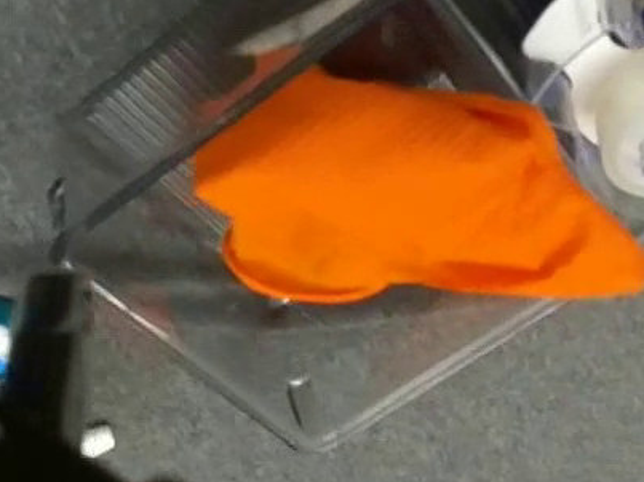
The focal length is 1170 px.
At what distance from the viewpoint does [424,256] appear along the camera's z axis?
0.292 m

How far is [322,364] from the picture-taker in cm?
41.5

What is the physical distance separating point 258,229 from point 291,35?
5.9cm

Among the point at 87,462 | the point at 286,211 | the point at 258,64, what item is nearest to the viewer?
the point at 87,462

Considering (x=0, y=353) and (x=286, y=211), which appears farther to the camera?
(x=0, y=353)

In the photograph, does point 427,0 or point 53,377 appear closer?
point 53,377

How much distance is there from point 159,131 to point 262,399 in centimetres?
11.9

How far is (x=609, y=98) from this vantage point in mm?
316

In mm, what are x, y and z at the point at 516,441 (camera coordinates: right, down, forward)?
(82, 85, 517)

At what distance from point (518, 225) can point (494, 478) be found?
0.267m

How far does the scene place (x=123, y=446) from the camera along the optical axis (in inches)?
17.22

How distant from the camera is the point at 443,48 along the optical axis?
0.289 metres

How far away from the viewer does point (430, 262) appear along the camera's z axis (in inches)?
11.59

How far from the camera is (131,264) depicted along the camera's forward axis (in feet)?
1.193

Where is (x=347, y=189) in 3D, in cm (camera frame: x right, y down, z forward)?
(0.5, -1.2, 27.2)

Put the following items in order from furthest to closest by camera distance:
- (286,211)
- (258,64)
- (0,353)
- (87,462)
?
(0,353)
(258,64)
(286,211)
(87,462)

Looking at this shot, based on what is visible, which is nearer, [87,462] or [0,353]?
[87,462]

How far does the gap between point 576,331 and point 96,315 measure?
0.194 meters

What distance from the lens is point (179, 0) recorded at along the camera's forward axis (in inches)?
12.33

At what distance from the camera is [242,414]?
0.447 metres

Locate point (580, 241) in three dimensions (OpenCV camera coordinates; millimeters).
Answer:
(63, 0, 299)

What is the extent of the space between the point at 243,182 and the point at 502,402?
0.846 ft

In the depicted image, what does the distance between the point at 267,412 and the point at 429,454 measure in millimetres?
112
